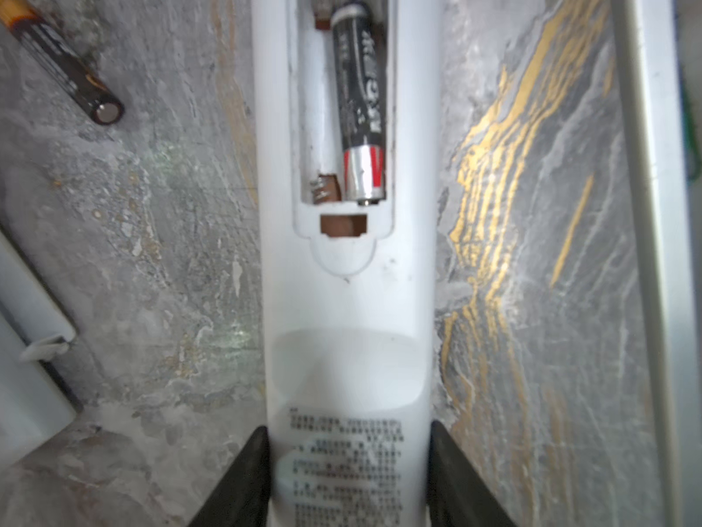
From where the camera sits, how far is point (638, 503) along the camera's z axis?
10.1 cm

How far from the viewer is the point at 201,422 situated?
114 millimetres

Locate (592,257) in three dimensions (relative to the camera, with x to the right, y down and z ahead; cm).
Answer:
(7.3, -0.2, 9.1)

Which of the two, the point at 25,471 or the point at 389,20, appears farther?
the point at 25,471

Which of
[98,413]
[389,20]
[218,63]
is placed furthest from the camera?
[98,413]

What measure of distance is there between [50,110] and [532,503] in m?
0.213

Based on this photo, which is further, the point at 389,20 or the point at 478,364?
the point at 478,364

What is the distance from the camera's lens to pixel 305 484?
3.24 inches

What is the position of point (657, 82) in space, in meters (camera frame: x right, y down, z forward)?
(0.083, -0.046, 0.083)

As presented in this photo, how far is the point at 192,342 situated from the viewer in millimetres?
109

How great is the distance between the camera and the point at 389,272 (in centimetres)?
7.4

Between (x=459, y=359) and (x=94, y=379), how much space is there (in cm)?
14.1

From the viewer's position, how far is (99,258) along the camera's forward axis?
0.108 m

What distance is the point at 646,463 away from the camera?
0.099 meters

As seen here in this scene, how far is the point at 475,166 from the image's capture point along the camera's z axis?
90 mm

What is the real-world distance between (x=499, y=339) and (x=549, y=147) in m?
0.056

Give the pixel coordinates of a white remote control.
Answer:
[347,319]

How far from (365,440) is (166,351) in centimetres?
8.2
